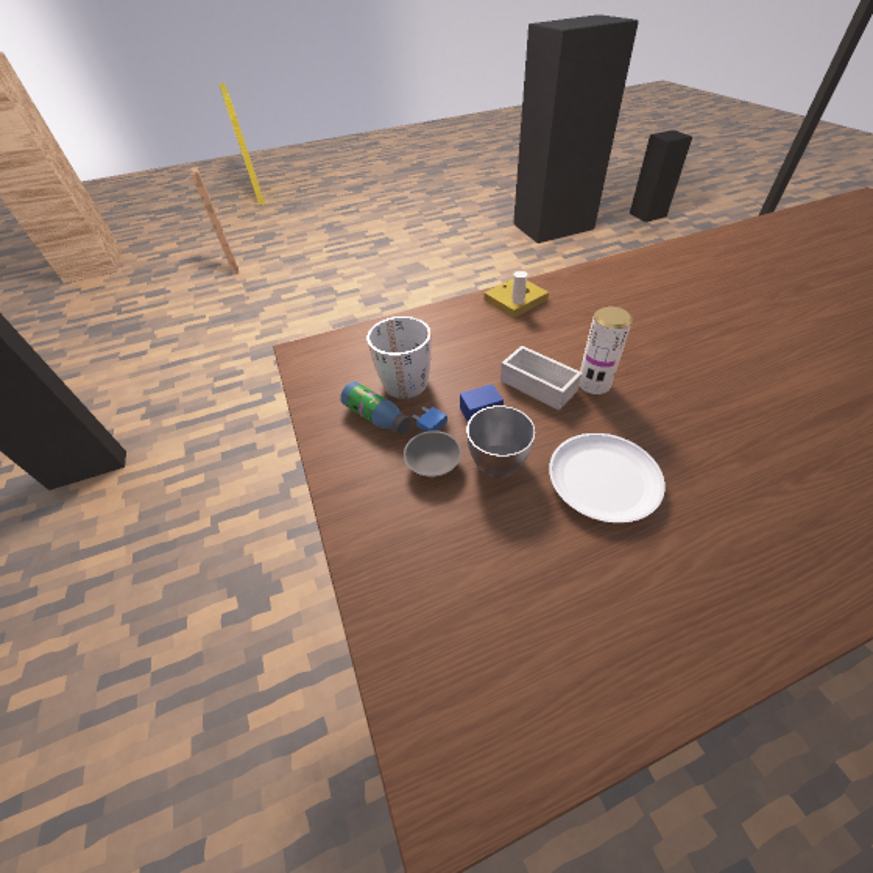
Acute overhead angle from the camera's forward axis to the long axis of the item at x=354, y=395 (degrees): 46 deg
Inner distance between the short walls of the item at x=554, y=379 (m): 0.103m
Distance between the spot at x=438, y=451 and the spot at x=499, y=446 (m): 0.090m
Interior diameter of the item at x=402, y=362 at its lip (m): 0.091m
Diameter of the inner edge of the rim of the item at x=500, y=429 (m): 0.086m
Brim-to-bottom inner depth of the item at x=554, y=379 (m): 0.034m
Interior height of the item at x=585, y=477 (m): 0.012m
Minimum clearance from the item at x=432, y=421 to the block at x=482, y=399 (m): 0.028m
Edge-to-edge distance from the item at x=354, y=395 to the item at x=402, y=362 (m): 0.024m
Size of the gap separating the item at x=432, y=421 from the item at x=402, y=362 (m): 0.035m
